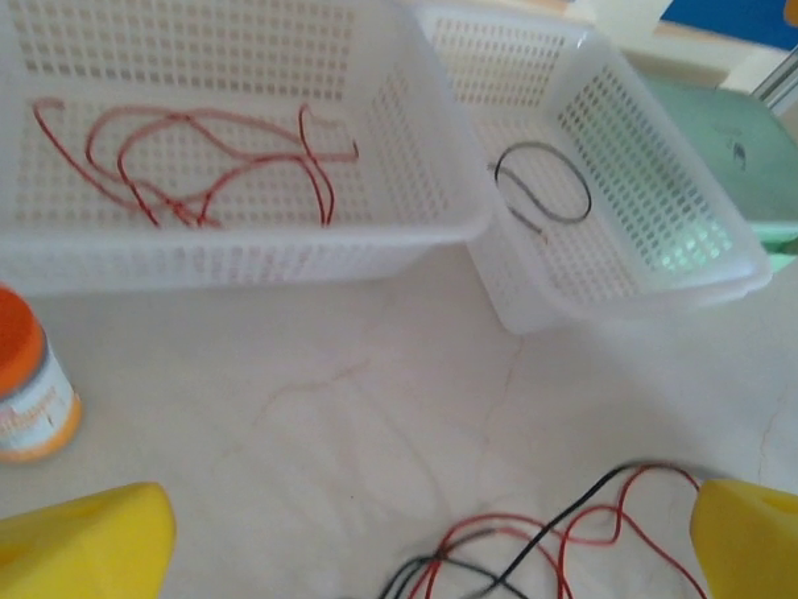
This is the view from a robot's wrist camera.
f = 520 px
Question: Estimate from the photo: is the orange cap near x=21, y=337 within 100 mm of the gripper's fingertips in a straight line?
Answer: No

Question: Would you say the orange-capped supplement bottle sits to the left of the gripper?
Answer: Yes

